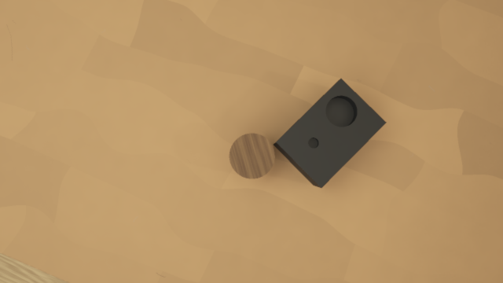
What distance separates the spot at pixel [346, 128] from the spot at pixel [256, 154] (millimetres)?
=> 87
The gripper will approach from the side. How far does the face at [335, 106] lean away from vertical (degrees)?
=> 90
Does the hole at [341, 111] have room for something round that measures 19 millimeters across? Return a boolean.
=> true
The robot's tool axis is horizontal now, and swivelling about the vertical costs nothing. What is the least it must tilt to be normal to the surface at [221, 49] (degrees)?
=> 90
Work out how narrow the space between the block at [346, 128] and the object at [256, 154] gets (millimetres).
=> 4
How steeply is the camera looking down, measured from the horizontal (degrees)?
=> 85
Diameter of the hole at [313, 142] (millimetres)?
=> 10
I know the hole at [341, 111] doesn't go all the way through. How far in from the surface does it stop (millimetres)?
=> 10
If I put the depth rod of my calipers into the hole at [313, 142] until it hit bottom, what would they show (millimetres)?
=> 5
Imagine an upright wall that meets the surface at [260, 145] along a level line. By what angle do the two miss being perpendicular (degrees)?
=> 0
